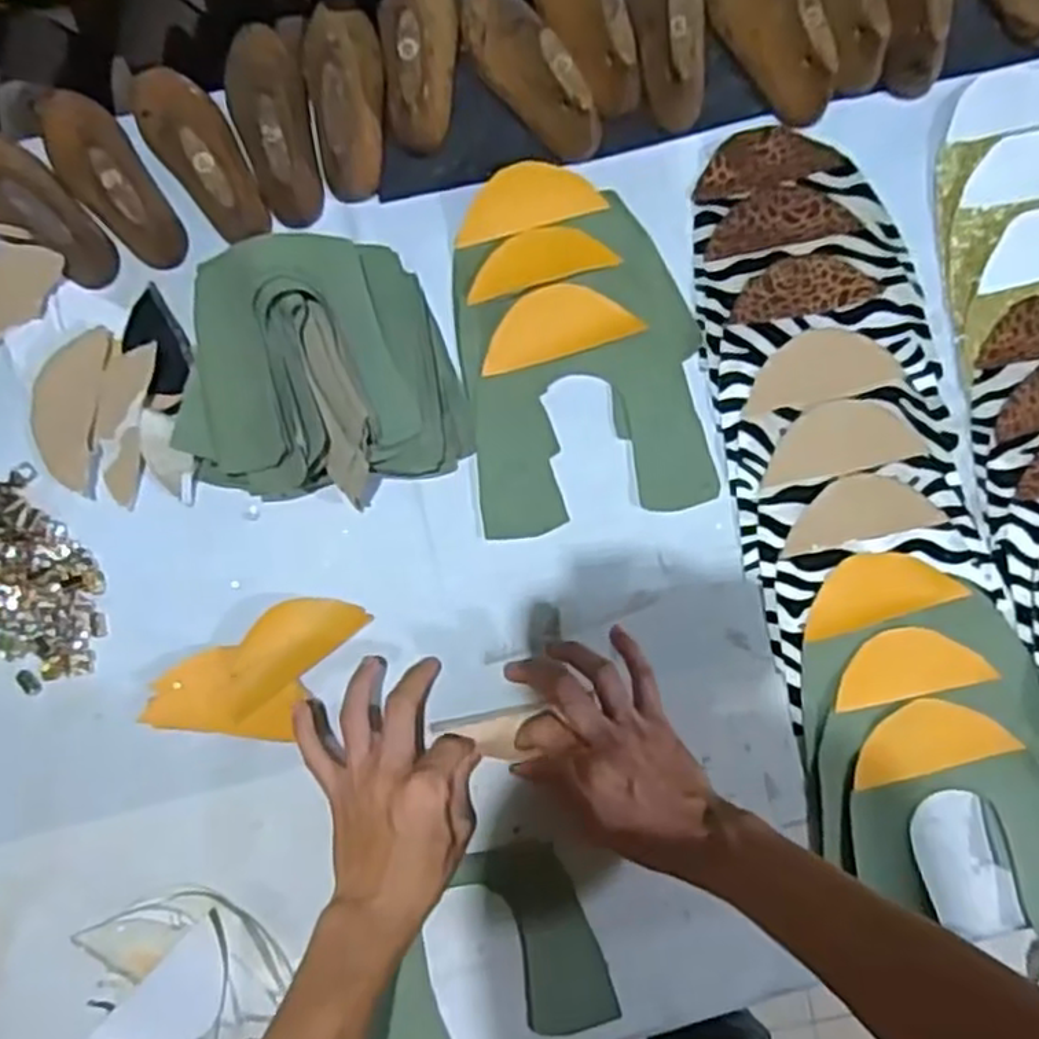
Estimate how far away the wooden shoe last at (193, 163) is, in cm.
58.2
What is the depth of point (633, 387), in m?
0.58
